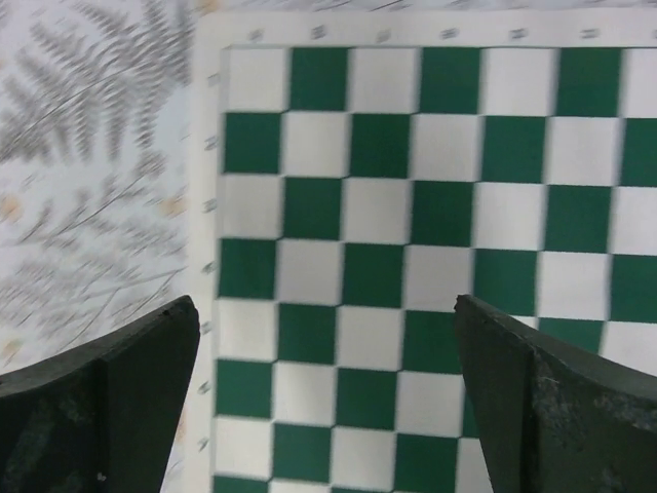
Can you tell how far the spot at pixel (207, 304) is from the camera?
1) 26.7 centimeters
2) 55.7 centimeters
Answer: 1
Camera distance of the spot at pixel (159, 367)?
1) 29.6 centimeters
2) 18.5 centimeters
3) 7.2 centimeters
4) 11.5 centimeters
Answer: 4
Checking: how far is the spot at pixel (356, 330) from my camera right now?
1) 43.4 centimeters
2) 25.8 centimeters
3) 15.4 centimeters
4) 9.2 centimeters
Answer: 2
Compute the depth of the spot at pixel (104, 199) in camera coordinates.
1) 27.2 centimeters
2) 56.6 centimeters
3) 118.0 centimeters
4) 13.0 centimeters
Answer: 1
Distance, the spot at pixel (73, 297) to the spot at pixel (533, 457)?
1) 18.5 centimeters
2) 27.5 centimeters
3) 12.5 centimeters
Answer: 2
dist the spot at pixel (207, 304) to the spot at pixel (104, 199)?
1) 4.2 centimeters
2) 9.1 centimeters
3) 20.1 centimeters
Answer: 2
